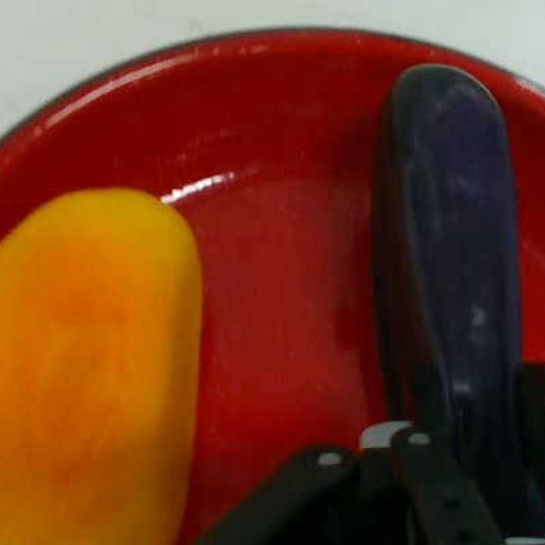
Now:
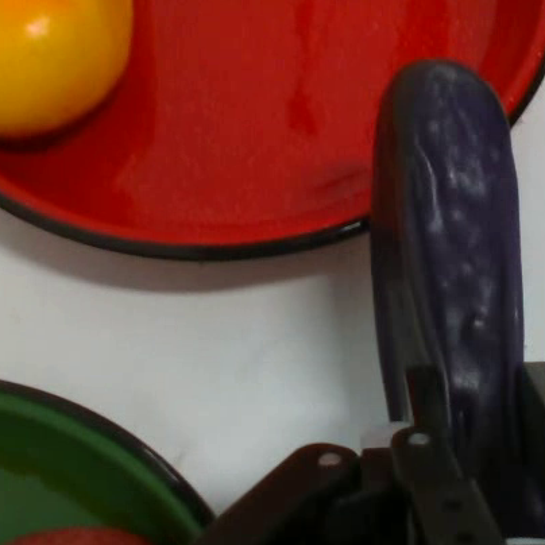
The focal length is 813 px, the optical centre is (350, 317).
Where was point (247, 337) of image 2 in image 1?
out of view
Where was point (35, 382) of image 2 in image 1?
out of view
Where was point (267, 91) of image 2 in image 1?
out of view
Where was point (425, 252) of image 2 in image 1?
moved
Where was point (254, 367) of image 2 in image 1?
out of view
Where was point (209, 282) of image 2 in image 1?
out of view
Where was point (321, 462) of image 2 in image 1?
on the gripper
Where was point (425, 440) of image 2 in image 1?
on the gripper
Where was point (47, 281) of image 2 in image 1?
out of view
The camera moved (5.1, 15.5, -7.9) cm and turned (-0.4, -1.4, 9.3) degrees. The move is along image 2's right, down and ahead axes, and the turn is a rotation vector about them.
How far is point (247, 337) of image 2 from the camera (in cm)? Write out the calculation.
In image 1: out of view, so can't triangulate
Depth by eye ≈ 27.6 cm
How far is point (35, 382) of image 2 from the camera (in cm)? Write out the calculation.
In image 1: out of view, so can't triangulate
Depth by eye ≈ 27.2 cm
